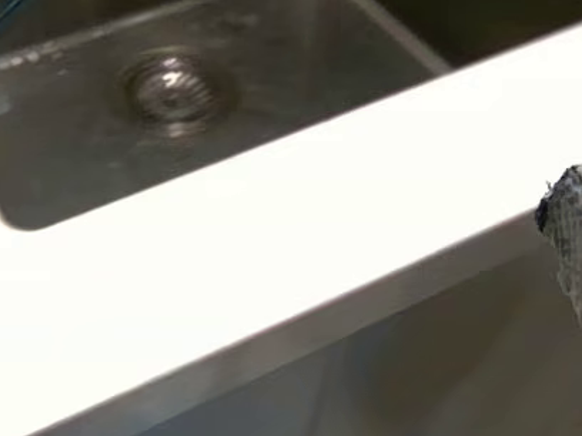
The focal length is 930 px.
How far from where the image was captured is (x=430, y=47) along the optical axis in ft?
2.702

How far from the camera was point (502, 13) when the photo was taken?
30.31 inches

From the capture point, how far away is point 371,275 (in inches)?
16.56

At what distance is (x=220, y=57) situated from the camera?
0.797m

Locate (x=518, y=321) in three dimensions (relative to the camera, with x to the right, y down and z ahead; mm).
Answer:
(129, 61, 573)

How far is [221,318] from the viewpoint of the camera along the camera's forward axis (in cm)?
39.9

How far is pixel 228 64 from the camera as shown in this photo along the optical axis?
31.18 inches

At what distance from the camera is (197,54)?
79.7cm

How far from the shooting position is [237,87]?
774 mm

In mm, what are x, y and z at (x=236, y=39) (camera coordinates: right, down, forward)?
(-51, -155, 814)

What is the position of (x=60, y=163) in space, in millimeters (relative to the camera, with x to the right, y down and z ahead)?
(-180, -43, 703)

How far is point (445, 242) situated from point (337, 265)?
5.3 centimetres

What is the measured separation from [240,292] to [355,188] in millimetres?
83

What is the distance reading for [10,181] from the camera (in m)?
0.690

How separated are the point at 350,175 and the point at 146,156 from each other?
29.7 cm
